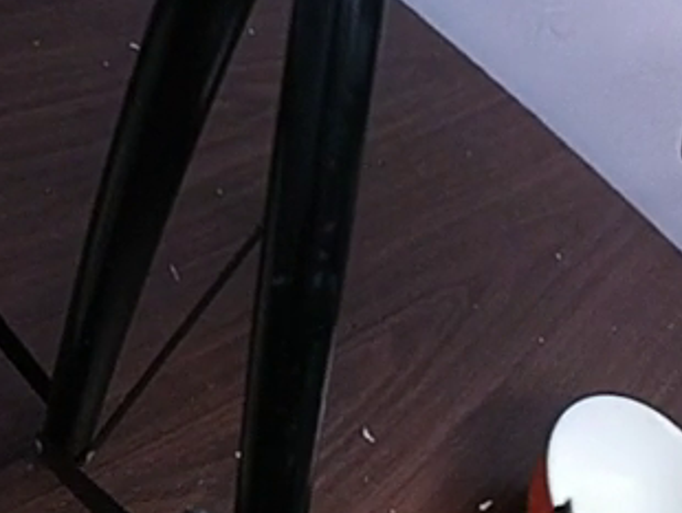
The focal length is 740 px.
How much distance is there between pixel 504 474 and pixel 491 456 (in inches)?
0.46

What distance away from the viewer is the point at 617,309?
505 millimetres

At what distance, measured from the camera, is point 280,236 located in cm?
10.5

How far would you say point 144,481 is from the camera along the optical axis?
287 mm

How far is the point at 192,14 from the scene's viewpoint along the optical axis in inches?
5.26

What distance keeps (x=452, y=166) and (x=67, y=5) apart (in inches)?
11.85

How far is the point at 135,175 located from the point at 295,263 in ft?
0.238

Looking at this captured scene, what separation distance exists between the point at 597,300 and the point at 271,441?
433 millimetres

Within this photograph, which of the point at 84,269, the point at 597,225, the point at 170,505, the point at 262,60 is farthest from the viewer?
the point at 597,225

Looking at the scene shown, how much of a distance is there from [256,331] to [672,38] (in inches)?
24.34

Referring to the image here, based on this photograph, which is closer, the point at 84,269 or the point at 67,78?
the point at 84,269

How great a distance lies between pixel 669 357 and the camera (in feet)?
1.619

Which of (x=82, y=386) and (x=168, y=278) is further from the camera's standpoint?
(x=168, y=278)

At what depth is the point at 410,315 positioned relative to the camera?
41.6cm

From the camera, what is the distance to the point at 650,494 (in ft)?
1.159

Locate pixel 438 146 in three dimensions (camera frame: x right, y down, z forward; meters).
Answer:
(0.073, -0.082, 0.547)

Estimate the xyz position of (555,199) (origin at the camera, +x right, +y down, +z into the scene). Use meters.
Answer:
(0.170, -0.044, 0.570)

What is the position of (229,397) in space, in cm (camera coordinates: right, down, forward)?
(-5.1, 6.5, 33.2)

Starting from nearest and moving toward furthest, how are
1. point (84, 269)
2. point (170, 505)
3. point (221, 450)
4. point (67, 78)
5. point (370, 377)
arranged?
1. point (84, 269)
2. point (170, 505)
3. point (221, 450)
4. point (370, 377)
5. point (67, 78)

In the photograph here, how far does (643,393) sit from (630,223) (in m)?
0.192

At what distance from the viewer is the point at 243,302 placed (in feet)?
1.220

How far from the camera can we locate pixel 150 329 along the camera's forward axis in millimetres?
337

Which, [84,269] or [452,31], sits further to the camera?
[452,31]
